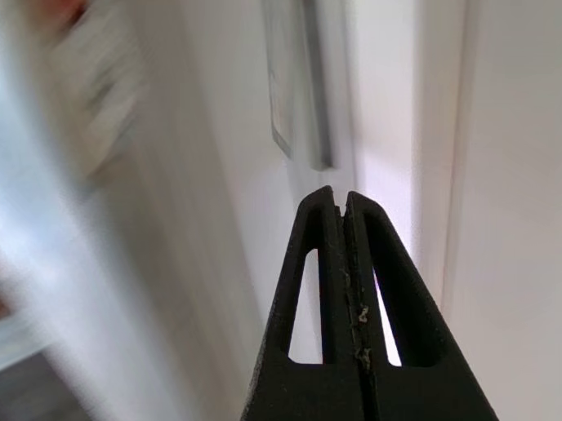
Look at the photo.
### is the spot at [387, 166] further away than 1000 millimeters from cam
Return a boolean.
false

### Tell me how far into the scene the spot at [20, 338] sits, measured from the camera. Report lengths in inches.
27.3 inches

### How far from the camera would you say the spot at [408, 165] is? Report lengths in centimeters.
70.1 centimeters

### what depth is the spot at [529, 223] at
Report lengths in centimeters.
58.7 centimeters

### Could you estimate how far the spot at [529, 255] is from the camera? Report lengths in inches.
24.0 inches

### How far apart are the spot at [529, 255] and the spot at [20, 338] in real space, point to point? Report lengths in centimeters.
64.2 centimeters

